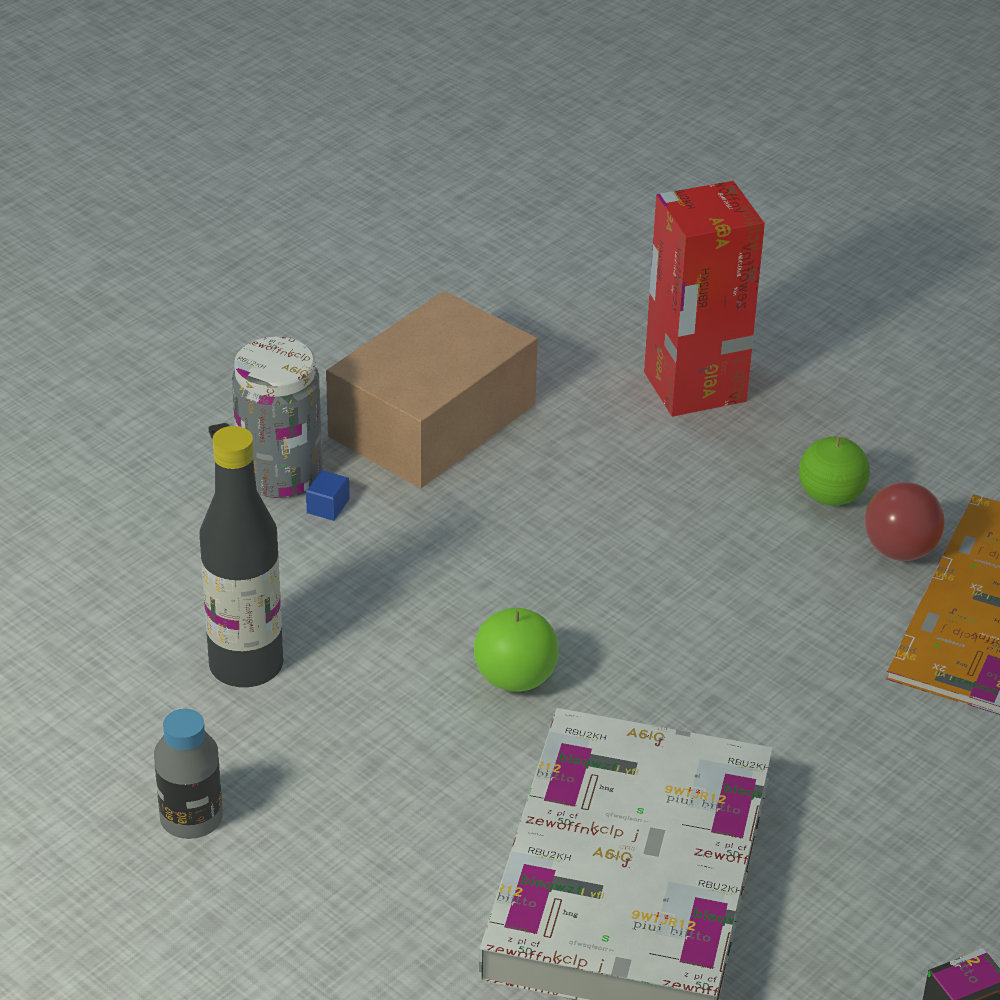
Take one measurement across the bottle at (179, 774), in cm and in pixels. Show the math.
True size ≈ 4.6 cm
Endpoints: (156, 776), (219, 771)
Size in the image = √((219 − 156)² + (776 − 771)²) = 63 px
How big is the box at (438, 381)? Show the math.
True size ≈ 18.2 cm
Endpoints: (349, 447), (513, 326)
Size in the image = √((513 − 349)² + (447 − 326)²) = 204 px
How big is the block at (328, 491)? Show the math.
True size ≈ 3.8 cm
Endpoints: (321, 516), (333, 474)
Size in the image = √((333 − 321)² + (516 − 474)²) = 44 px
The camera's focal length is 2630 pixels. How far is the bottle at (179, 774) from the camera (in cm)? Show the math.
Distance = focal length × true size / size in the image = 2630 × 4.6 / 63 = 192.0 cm
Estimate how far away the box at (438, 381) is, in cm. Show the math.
Distance = focal length × true size / size in the image = 2630 × 18.2 / 204 = 234.6 cm
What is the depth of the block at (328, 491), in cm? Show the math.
Distance = focal length × true size / size in the image = 2630 × 3.8 / 44 = 227.1 cm
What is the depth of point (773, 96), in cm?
278.9
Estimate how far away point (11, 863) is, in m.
1.948
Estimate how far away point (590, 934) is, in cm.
186.1
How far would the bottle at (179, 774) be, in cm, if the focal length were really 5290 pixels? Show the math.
Distance = focal length × true size / size in the image = 5290 × 4.6 / 63 = 386.3 cm
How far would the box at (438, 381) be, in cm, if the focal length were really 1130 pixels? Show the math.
Distance = focal length × true size / size in the image = 1130 × 18.2 / 204 = 100.8 cm
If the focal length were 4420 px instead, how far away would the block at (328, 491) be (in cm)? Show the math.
Distance = focal length × true size / size in the image = 4420 × 3.8 / 44 = 381.7 cm
